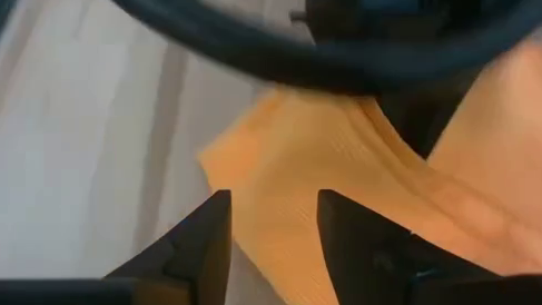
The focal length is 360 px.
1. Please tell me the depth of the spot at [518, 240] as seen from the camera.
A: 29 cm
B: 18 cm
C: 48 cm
B
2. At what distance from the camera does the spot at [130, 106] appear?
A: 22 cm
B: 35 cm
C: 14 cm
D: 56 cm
A
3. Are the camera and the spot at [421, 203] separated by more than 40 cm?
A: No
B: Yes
A
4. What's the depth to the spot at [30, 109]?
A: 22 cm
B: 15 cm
A
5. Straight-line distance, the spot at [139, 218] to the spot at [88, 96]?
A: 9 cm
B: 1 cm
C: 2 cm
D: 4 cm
A
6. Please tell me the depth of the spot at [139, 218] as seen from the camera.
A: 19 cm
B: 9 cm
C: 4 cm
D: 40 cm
A
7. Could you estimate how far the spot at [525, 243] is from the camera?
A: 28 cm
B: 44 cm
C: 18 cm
C
